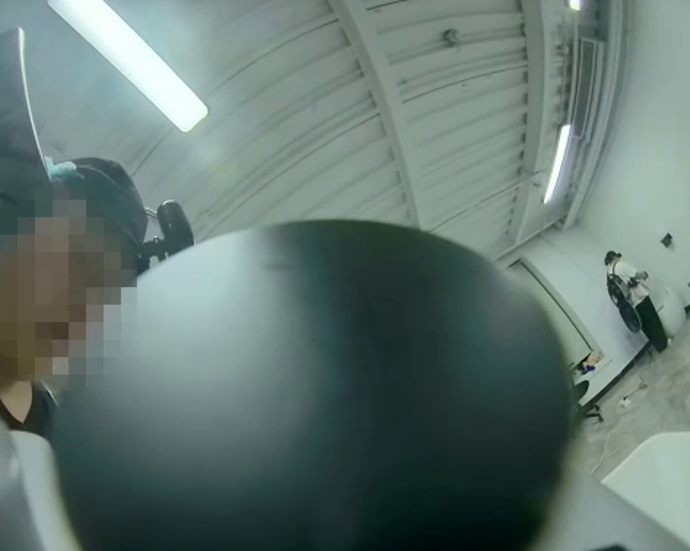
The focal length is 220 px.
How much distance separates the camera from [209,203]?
1.432 metres

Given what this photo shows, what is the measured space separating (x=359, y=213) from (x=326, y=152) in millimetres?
633

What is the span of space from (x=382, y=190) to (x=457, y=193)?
934 mm

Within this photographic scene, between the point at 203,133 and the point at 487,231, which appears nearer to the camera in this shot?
the point at 203,133

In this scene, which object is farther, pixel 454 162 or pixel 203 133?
pixel 454 162

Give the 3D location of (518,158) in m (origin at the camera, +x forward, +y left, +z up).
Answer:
(2.069, -1.971, 1.442)

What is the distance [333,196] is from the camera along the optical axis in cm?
178.3

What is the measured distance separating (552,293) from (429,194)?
2.613 metres

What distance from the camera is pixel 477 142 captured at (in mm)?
1814

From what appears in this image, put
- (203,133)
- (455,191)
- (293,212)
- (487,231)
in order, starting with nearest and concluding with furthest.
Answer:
(203,133) < (293,212) < (455,191) < (487,231)

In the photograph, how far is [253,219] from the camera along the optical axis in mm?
1651

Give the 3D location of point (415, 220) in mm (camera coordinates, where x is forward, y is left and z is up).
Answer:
(2178, -699, 564)

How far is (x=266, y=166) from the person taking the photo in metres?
1.435

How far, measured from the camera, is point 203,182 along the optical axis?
4.352ft

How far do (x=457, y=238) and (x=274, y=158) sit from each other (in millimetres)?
2355

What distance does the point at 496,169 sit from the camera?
211.7cm

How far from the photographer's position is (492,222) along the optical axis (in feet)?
9.043

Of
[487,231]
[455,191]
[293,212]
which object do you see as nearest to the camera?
[293,212]

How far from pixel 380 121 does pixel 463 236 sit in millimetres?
1926

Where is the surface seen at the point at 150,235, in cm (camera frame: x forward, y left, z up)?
(128.9, 136.3, 33.3)

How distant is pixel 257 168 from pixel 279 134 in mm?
264

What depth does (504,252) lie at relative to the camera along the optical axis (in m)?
3.076

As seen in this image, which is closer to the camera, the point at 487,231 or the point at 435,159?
the point at 435,159
